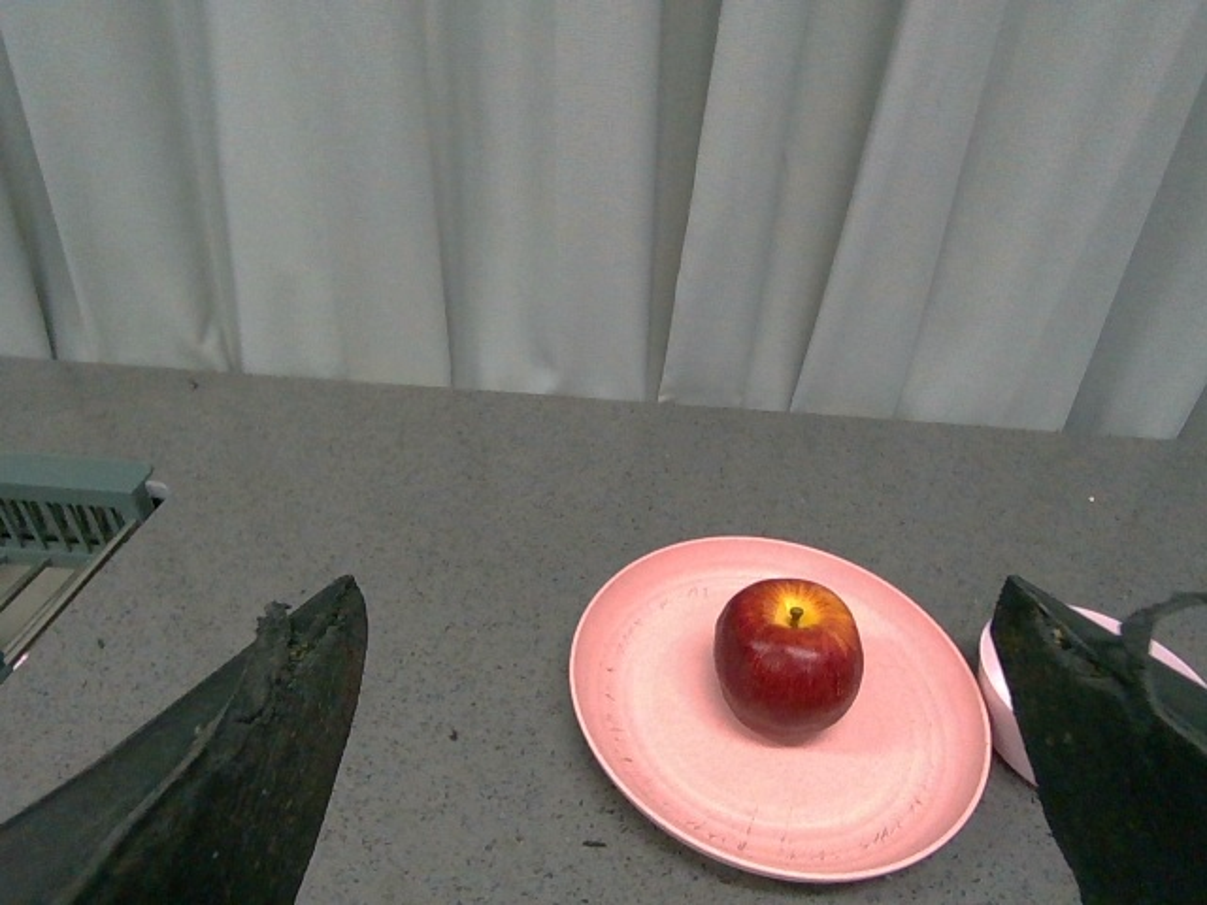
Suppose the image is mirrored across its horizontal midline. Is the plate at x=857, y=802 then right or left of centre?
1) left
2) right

2

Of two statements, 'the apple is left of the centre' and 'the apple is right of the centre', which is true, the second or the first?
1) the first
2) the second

2

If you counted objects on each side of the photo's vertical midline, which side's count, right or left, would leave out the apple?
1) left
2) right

1

